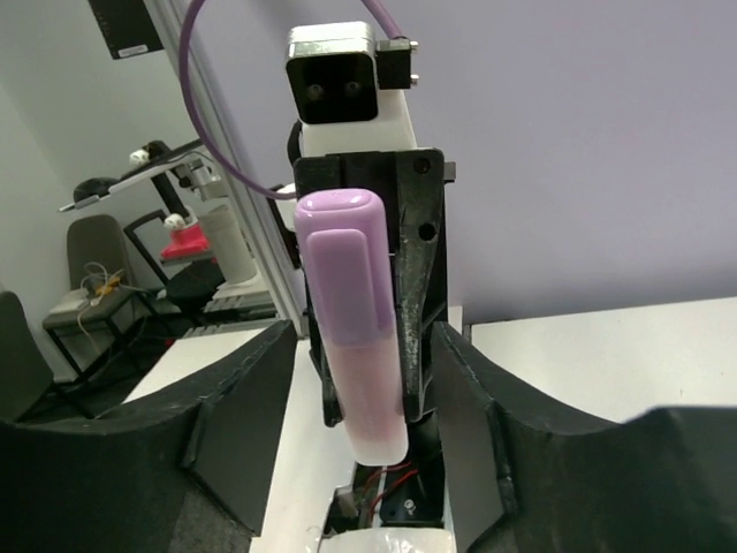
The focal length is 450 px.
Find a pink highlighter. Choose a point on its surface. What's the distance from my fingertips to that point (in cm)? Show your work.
Where the fingertips would meet: at (360, 331), depth ~ 14.9 cm
Pink highlighter: at (339, 224), depth ~ 11.7 cm
Ahead = object depth - fingertip depth = 11.7 - 14.9 = -3.2 cm
Right of the fingertips ~ -0.4 cm
Down from the fingertips ~ -3.2 cm
Straight-line distance = sqrt(ahead**2 + right**2 + down**2) = sqrt((-3.2)**2 + (-0.4)**2 + (-3.2)**2) = 4.5 cm
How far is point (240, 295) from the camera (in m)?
1.086
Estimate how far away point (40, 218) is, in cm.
239.2
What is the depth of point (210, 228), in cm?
109.5
